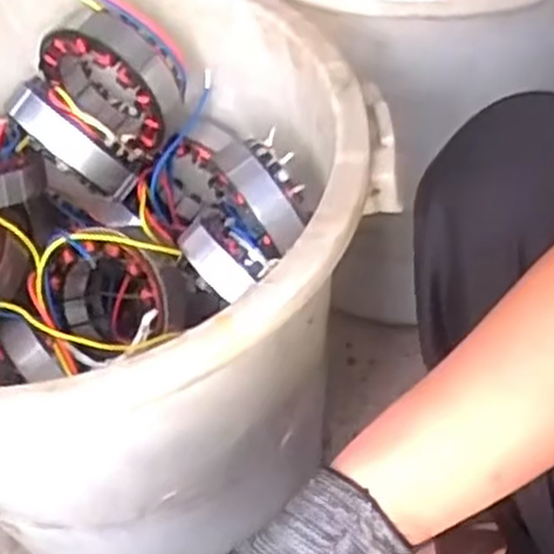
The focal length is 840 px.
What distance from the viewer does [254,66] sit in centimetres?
67.3

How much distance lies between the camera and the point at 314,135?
24.97 inches

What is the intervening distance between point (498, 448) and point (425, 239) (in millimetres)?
165

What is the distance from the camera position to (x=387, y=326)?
39.57 inches

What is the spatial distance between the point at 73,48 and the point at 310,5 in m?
0.182

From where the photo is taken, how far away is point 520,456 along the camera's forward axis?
15.10 inches

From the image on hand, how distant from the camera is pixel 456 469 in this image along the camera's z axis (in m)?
0.384

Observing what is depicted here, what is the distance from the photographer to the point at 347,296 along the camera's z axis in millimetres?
965

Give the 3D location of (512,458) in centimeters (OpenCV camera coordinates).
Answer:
(11.0, 8.5, 38.3)

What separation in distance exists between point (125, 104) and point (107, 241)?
16.6 centimetres

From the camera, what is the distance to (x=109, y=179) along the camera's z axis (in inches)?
26.93

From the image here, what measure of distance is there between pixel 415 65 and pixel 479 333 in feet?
1.090

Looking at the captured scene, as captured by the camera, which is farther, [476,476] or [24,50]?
[24,50]

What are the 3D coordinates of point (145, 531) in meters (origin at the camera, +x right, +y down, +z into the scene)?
(-0.099, 0.194, 0.621)

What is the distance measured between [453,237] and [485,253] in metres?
0.022

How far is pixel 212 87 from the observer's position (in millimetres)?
711

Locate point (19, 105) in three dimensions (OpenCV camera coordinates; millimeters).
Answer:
(-199, -130, 672)

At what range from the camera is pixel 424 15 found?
25.17 inches

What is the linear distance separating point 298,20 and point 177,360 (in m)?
0.298
